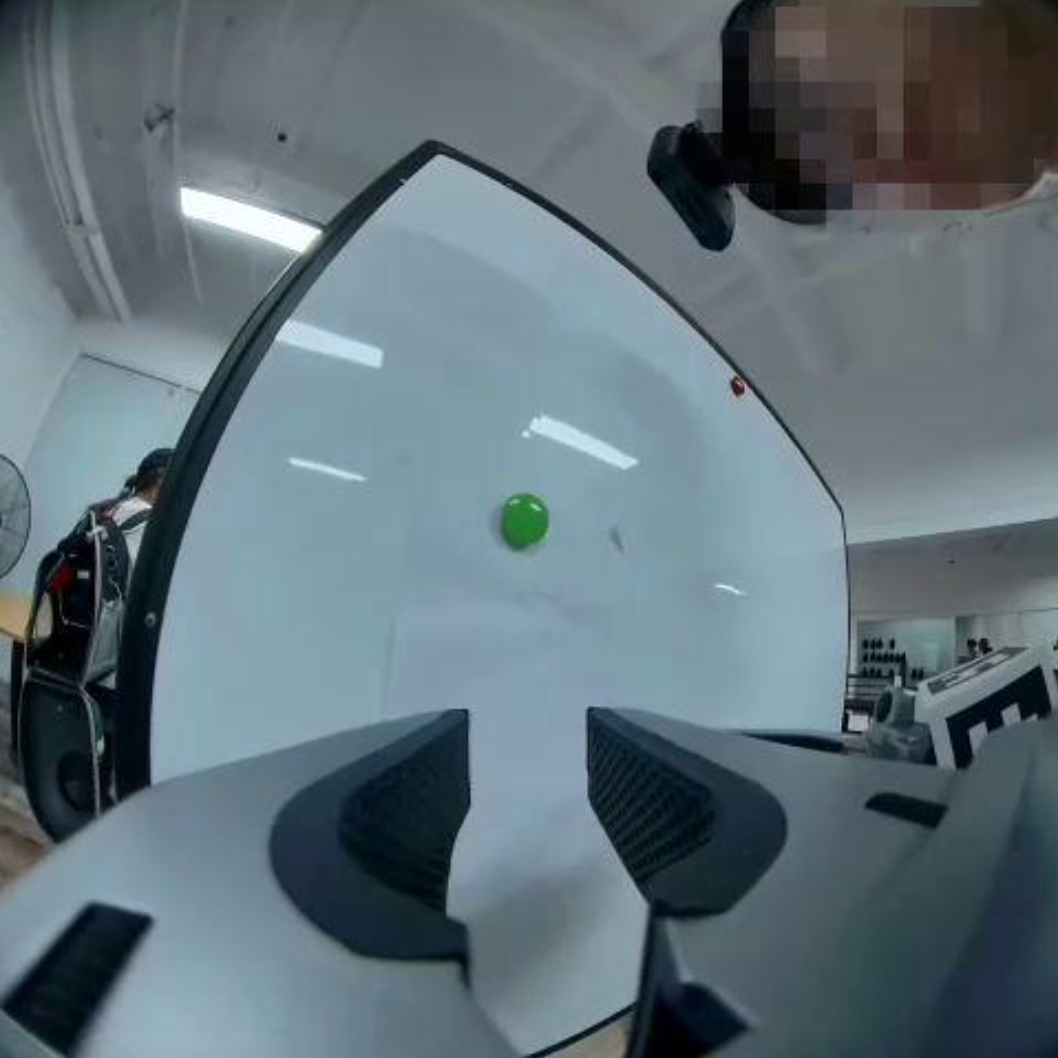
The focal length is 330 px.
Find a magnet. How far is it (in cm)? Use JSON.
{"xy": [526, 520], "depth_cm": 21.4}
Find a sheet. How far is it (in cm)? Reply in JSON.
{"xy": [502, 657], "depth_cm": 19.2}
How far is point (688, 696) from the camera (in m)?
0.283
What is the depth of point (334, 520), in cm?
15.3
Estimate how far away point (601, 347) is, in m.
0.283
